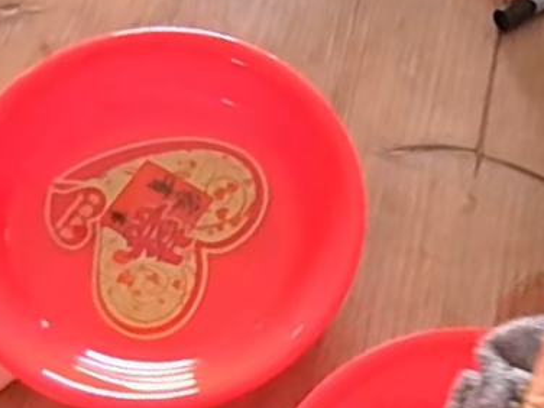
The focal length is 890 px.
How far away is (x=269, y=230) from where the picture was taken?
1.440 ft

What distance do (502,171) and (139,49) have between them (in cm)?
19.5

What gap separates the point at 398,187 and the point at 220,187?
9.1 centimetres

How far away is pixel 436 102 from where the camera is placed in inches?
18.99

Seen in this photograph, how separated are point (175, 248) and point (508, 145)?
18.1 centimetres

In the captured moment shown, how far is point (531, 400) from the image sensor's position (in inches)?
13.87

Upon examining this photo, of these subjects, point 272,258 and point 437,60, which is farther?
point 437,60

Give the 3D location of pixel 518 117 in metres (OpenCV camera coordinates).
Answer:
(0.130, -0.046, 0.477)

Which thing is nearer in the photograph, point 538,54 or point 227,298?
point 227,298

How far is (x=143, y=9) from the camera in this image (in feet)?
1.680

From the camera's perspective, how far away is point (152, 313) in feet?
1.390

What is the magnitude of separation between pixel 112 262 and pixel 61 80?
92 mm

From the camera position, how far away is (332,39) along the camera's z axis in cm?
49.9

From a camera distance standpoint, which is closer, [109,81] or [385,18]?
[109,81]

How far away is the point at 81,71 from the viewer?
42.6 cm

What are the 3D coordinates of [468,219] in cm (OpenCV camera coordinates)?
(9.8, 0.8, 45.2)

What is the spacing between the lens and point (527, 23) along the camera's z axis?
0.501 m

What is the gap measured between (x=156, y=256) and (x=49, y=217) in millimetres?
56

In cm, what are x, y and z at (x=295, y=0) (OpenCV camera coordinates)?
(1.4, -11.7, 51.3)

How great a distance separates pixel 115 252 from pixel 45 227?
0.036m

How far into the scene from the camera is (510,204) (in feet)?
1.494
